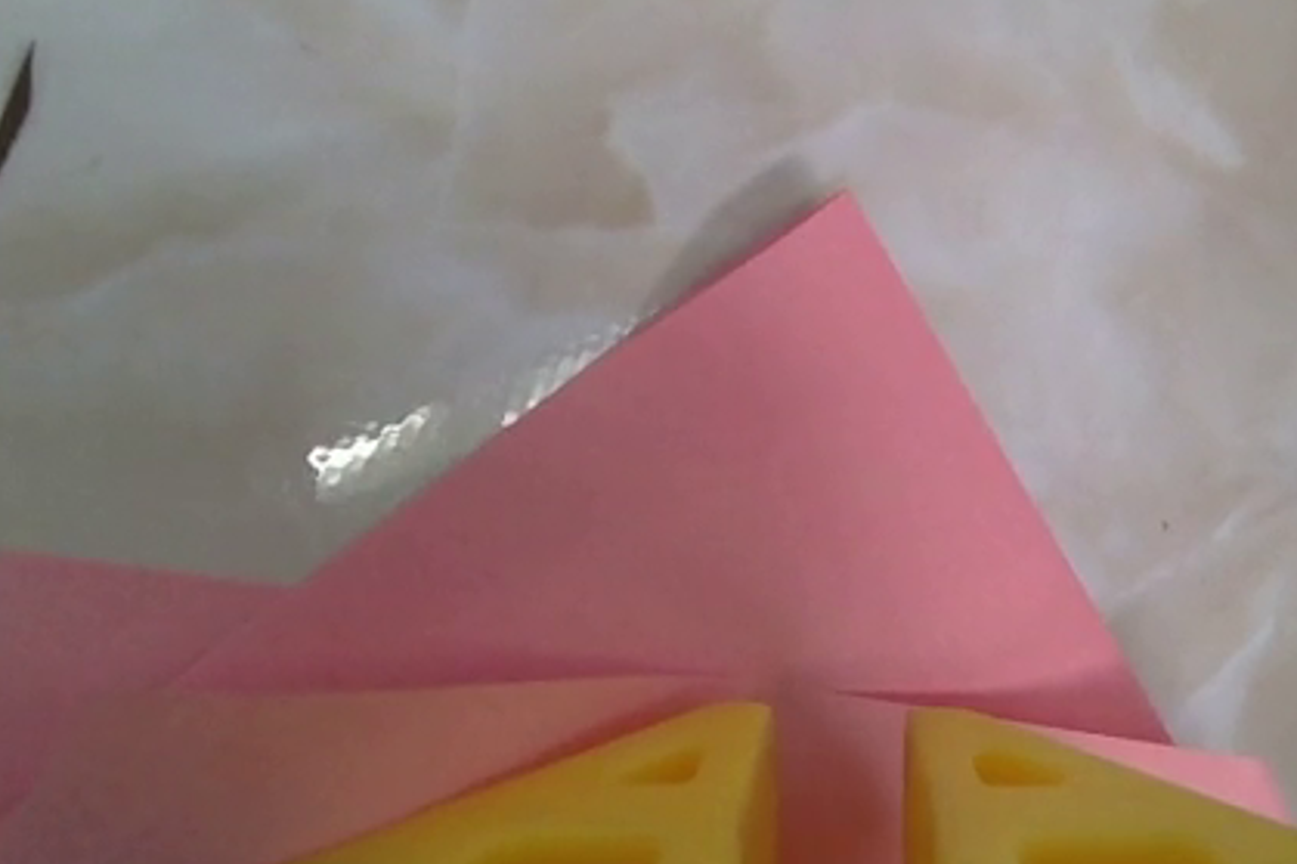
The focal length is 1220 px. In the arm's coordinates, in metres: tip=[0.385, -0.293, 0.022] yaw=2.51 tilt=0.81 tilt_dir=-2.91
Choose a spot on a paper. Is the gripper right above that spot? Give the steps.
Paper: pixel (759, 497)
Spot straight below the gripper: (804, 751)
Offset right in the picture ≈ -0.004 m
Offset up in the picture ≈ 0.021 m
Picture right, in the arm's axes = (cos(yaw), sin(yaw)) = (cos(2.51), sin(2.51)) = (-0.807, 0.590)
Picture up, in the arm's axes = (-sin(yaw), cos(yaw)) = (-0.590, -0.807)
Move = offset right · picture right + offset up · picture up = -0.004 · (-0.807, 0.590) + 0.021 · (-0.590, -0.807) = (-0.009, -0.019) m
Target = tip + move = (0.385, -0.293) + (-0.009, -0.019) = (0.376, -0.312) m
Length of the move = √((-0.009)² + (-0.019)²) = 0.021 m
Lined up (within 0.02 m)? 0.021 ≥ 0.02, so no
